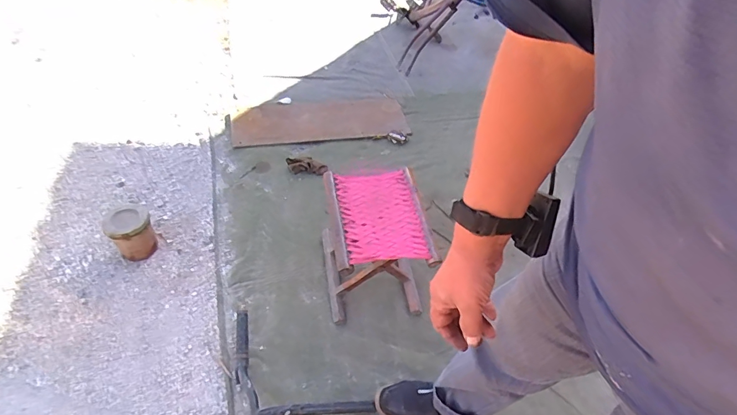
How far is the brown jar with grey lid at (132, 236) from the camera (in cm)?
128.3
